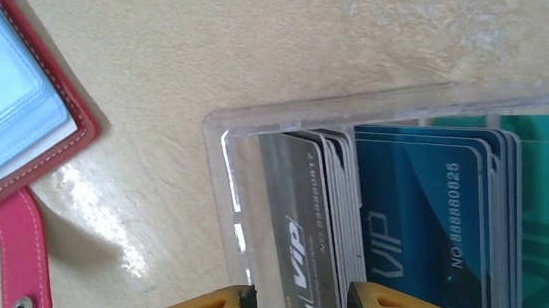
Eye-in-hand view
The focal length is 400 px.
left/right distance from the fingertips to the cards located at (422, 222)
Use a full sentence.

Relative to the jaws, the side-to-side position of the cards located at (422, 222) is 0.031 m right.

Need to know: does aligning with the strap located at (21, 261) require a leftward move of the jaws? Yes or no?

yes

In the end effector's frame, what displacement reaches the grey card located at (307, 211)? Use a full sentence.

The gripper-frame move from the fingertips to the grey card located at (307, 211) is 0.001 m right, 0.011 m up and 0.022 m forward.

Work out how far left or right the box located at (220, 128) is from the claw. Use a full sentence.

Laterally, the box located at (220, 128) lies away from the gripper tips by 0.032 m left.

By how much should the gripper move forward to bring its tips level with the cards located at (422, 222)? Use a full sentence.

Projected onto the approach axis, the distance from the fingertips to the cards located at (422, 222) comes to 0.017 m.

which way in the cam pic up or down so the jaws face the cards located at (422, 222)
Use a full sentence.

The gripper, to aim squarely at the cards located at (422, 222), must move in the image up.

